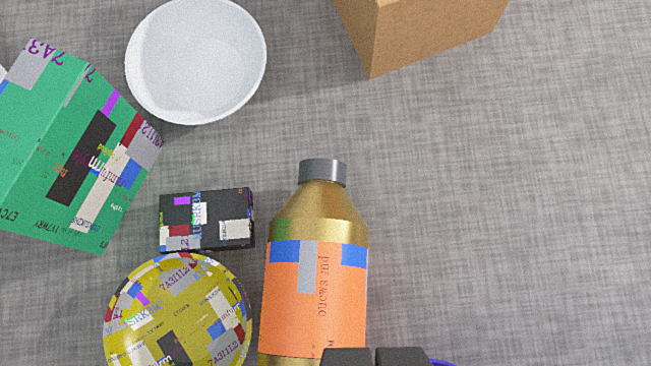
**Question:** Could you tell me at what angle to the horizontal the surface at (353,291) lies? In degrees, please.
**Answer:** 47 deg

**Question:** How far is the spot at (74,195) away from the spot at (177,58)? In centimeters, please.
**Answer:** 13.5 cm

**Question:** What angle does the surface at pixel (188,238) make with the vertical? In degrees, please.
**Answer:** 90 deg

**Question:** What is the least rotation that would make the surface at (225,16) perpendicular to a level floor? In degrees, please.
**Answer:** 34 deg

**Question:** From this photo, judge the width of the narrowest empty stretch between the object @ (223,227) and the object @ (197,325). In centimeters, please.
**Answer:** 0.4 cm

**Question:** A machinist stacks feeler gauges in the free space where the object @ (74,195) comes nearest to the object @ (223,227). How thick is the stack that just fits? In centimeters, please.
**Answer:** 2.1 cm

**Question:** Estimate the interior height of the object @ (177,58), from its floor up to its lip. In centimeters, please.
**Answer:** 2.4 cm

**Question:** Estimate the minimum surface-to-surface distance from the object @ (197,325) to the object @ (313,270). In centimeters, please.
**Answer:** 0.6 cm

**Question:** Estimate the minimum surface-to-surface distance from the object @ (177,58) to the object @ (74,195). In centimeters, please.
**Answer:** 0.8 cm

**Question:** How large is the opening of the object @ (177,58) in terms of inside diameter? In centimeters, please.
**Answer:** 9.1 cm

